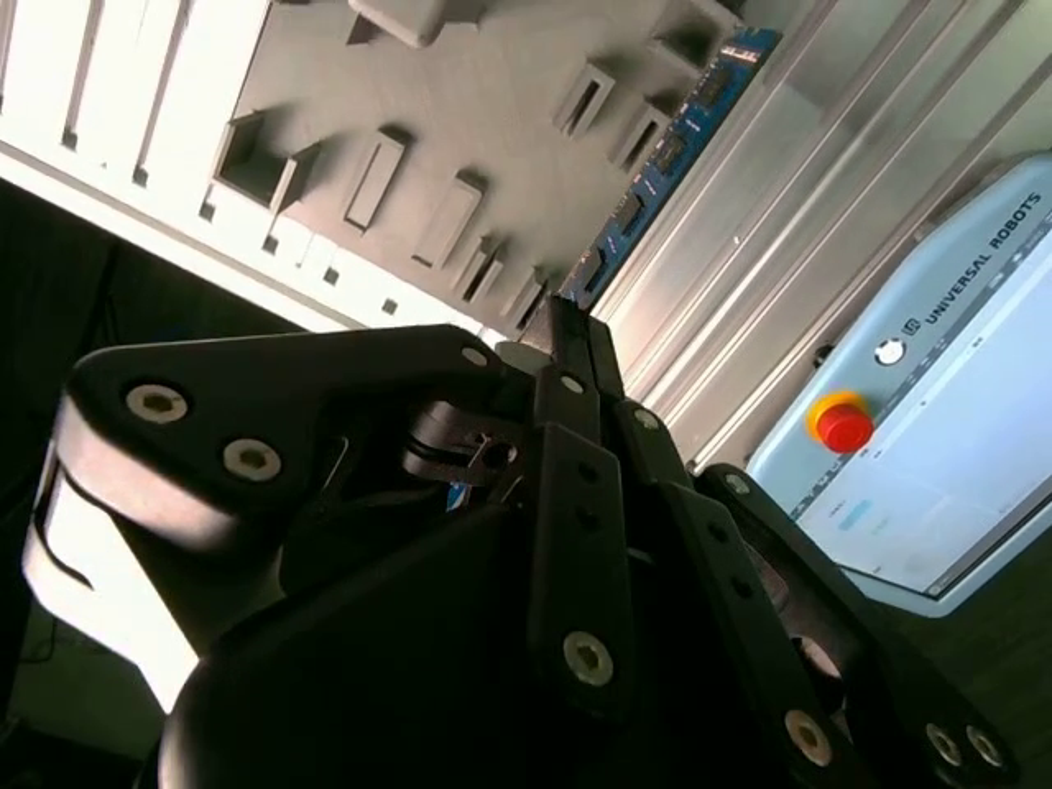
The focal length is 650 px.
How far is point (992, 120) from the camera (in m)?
0.348
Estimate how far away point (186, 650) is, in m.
0.066
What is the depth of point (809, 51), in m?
0.333
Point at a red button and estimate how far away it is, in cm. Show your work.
Location: (845, 426)
Edges: (827, 411), (862, 446)
Apparent size = √((862 - 827)² + (446 - 411)²) = 49 px
Physical size ≈ 2.9 cm
Distance from the camera = focal length × physical size / apparent size = 650 × 2.9 / 49 = 38.5 cm
